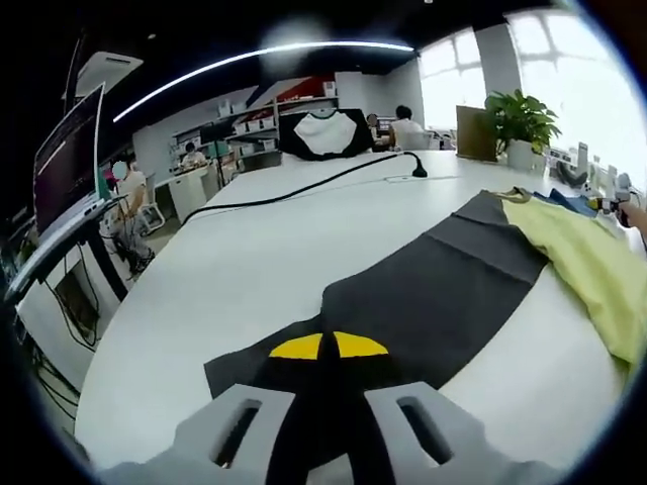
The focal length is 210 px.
the bench at (253, 263) depth (from camera):
20.9 centimeters
estimated 3D distance, the point at (419, 113) to the bench at (253, 263):
469.5 centimeters
closest to lens, the point at (333, 78) or the point at (446, 346):
The point at (446, 346)
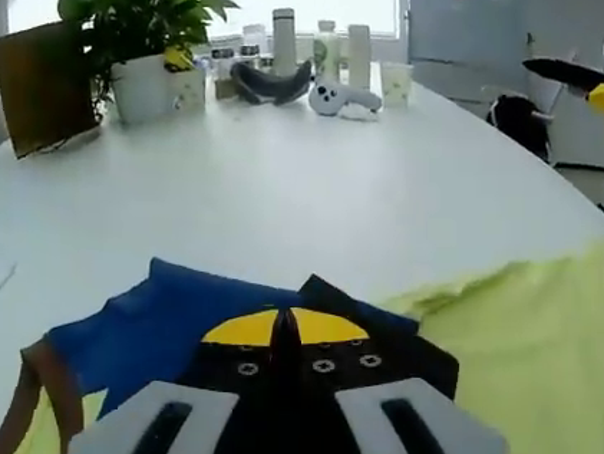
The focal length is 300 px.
the garment at (164, 323) depth (from camera):
14.3 centimeters
estimated 3D distance, the point at (256, 3) to the garment at (164, 323):
221.3 centimeters
closest to lens, the potted plant at (142, 15) or the point at (138, 369):
The point at (138, 369)
